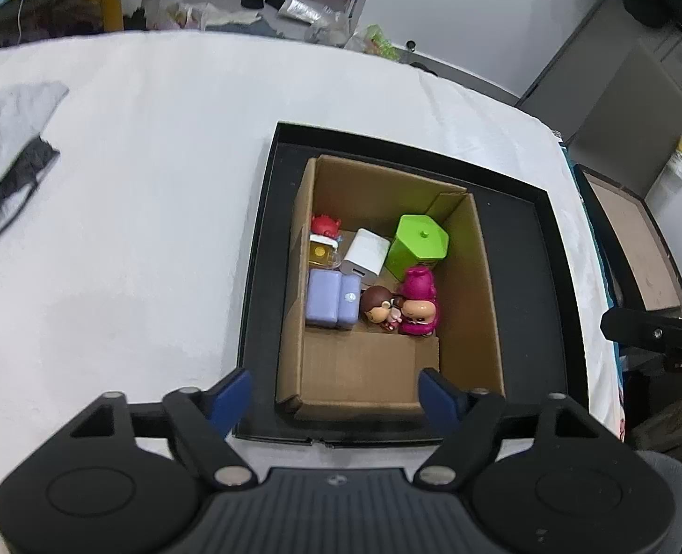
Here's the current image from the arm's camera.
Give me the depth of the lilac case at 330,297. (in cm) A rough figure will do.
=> 29 cm
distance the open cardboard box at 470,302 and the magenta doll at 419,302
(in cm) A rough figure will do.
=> 5 cm
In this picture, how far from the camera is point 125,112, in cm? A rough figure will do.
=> 39 cm
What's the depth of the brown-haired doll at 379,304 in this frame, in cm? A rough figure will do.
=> 31 cm
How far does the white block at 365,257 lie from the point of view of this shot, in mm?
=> 331 mm
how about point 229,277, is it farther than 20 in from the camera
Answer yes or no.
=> no
